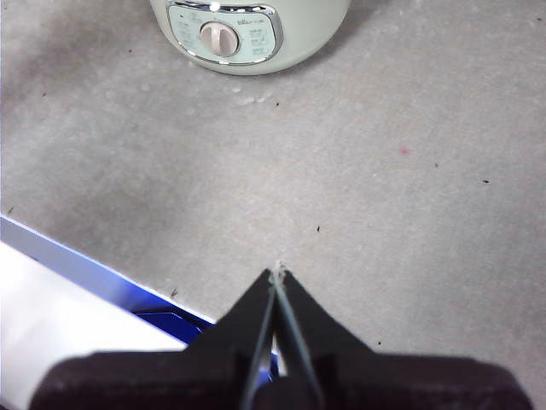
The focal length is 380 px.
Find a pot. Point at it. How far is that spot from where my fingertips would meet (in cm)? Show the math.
Where the fingertips would meet: at (279, 278), depth ≈ 13.4 cm
Pot: at (246, 35), depth ≈ 39.0 cm
Ahead = object depth - fingertip depth = 39.0 - 13.4 = 25.6 cm
Right of the fingertips ≈ -3.3 cm
Down from the fingertips ≈ -19.6 cm
Distance = sqrt(ahead^2 + right^2 + down^2) = sqrt(25.6^2 + (-3.3)^2 + (-19.6)^2) = 32.4 cm
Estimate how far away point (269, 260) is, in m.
0.396
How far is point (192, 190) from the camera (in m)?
0.431
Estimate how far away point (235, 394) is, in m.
0.061
